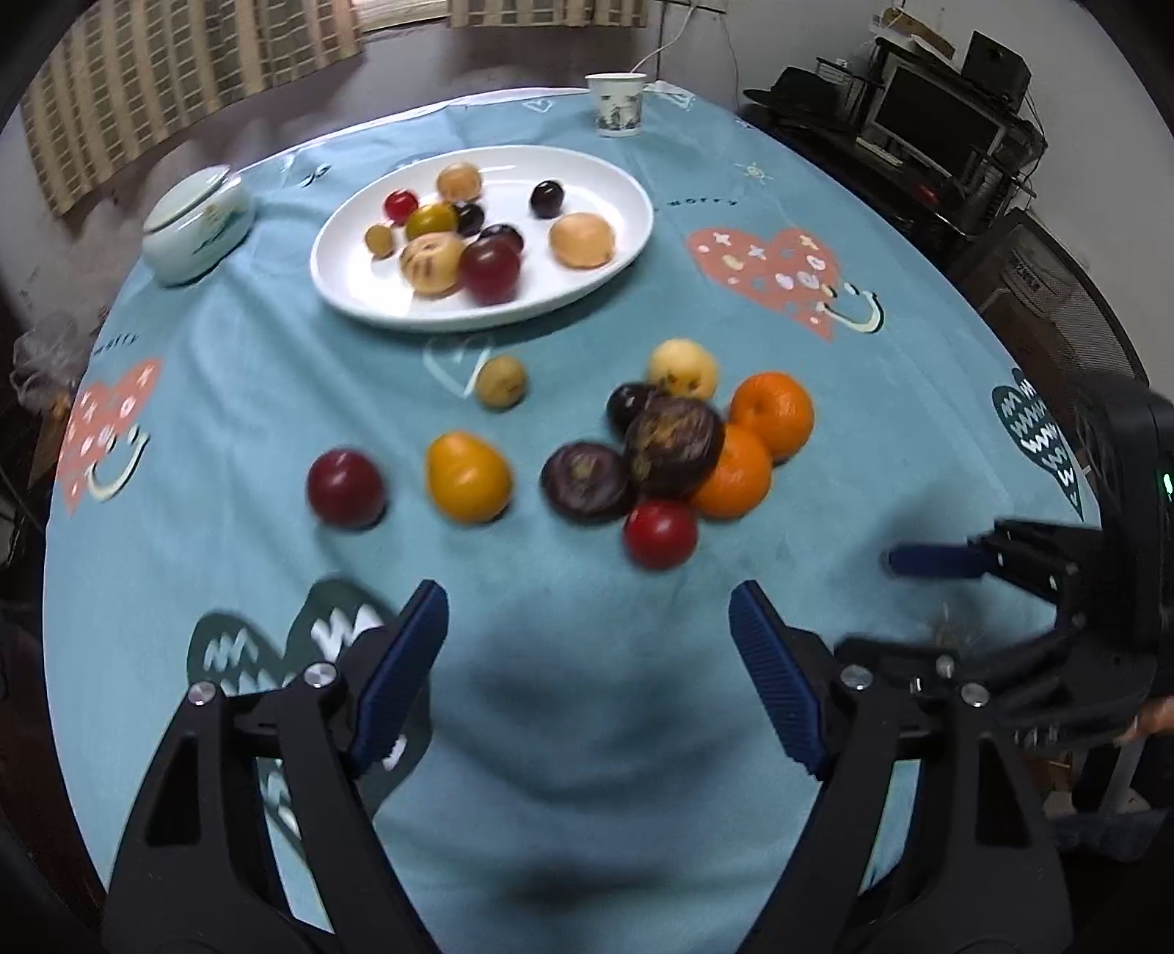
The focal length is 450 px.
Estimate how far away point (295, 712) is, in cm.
5.7
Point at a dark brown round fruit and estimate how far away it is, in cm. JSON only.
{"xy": [585, 478], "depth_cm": 19.9}
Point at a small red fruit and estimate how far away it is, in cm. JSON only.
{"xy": [662, 528], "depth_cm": 18.2}
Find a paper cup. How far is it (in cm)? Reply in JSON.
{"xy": [617, 94], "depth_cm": 38.7}
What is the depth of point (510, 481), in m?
0.194
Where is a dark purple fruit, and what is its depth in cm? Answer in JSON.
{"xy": [629, 398], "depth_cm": 21.2}
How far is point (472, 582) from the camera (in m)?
0.189
